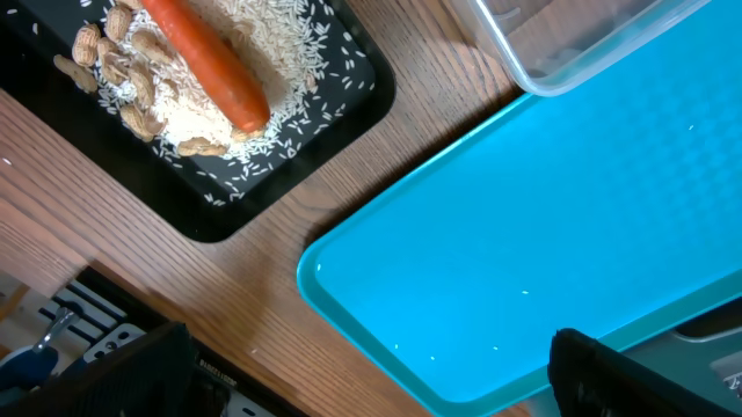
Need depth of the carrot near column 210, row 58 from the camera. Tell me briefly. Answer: 22.3cm, roughly.
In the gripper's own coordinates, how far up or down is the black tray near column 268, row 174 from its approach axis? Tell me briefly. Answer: Move the gripper 3.2cm down.
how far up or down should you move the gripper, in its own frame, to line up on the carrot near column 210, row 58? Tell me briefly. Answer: Nudge it 5.5cm up.
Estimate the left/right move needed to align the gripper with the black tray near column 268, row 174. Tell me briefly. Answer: About 8.0cm left, I think.
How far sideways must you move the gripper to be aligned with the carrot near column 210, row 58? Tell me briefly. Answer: 9.6cm left, more or less.
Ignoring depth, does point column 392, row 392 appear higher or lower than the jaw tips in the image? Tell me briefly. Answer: Point column 392, row 392 is lower in the image.
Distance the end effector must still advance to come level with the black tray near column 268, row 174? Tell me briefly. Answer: 20.3cm more.
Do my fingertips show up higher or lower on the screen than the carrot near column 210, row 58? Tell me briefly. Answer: The fingertips are lower in the camera image.
